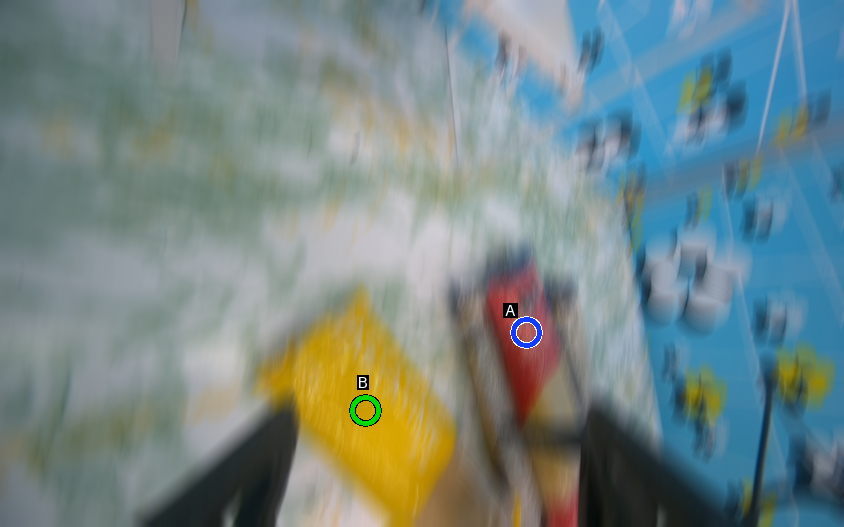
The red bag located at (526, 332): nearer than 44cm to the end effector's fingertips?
yes

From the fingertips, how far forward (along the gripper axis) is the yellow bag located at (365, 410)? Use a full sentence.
Moving straight along its axis, the tool tip reaches the level of the yellow bag located at (365, 410) after 8.0cm.

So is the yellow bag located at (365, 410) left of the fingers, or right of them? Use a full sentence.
To bring the tool in line with the yellow bag located at (365, 410), nudge it left.

